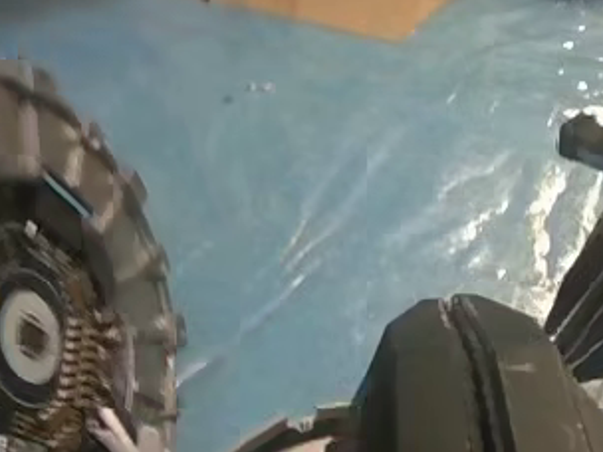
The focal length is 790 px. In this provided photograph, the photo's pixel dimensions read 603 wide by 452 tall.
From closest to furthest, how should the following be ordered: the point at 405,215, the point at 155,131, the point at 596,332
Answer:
the point at 596,332
the point at 405,215
the point at 155,131

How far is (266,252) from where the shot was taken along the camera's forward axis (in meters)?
0.309

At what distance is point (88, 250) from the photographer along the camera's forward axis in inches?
5.99

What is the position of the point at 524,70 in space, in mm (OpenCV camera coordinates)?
(152, -106, 526)

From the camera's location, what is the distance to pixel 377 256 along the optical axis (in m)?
0.312

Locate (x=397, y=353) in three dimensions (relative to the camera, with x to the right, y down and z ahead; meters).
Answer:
(0.010, 0.014, 0.082)

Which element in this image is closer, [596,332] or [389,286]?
[596,332]

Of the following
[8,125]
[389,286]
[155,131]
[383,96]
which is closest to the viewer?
[8,125]

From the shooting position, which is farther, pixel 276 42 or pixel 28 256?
pixel 276 42

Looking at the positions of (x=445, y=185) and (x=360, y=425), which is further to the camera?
(x=445, y=185)

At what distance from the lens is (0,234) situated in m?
0.132

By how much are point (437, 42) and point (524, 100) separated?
10.7 cm

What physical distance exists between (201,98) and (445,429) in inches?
14.91

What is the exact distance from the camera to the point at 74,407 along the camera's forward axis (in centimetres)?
14.1

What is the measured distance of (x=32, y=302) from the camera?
138 millimetres

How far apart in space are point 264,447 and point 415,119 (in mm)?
297

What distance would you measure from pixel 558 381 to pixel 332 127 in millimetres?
347

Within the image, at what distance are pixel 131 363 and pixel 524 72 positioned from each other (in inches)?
17.07

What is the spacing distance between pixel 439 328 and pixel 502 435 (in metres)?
0.020

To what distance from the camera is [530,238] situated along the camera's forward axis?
333mm

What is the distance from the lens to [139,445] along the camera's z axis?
0.494 ft

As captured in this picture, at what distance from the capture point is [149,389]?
6.27 inches

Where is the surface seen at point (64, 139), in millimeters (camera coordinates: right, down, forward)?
(-43, -15, 146)
